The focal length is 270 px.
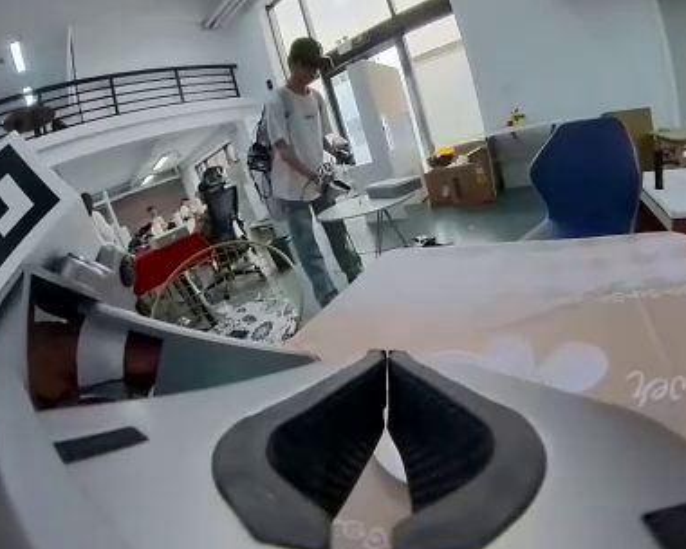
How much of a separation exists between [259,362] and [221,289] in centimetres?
311.9

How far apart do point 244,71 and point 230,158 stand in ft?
6.359

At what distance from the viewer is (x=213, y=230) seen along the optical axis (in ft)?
8.855

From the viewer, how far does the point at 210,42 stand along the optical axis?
4.337m

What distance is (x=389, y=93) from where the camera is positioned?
9.472 feet

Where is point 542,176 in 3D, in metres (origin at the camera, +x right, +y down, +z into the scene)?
(0.806, -0.374, 0.876)

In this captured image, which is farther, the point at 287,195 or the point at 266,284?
the point at 266,284

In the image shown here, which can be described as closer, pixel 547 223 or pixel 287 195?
pixel 547 223

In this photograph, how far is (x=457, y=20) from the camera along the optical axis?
228.5 centimetres

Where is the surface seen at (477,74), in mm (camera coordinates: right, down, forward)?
(1636, -2447, 2542)

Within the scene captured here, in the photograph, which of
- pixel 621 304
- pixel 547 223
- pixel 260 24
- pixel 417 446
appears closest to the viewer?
pixel 417 446

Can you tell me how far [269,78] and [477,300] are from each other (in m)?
5.839

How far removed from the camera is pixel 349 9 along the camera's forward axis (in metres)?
3.181

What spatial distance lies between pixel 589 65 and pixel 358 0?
3.578 metres

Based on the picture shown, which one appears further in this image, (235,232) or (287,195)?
(235,232)

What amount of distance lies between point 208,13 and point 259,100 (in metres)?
2.367

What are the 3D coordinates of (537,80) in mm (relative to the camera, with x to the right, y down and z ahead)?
(2213, -2177, 2138)

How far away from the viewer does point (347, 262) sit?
206.6 cm

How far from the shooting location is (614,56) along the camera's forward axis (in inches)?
56.81

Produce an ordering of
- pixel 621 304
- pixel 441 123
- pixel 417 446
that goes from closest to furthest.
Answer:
pixel 417 446, pixel 621 304, pixel 441 123

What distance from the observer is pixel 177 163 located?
19.479 feet

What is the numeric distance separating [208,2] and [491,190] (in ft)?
22.578

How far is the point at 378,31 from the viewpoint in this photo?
3.124 meters
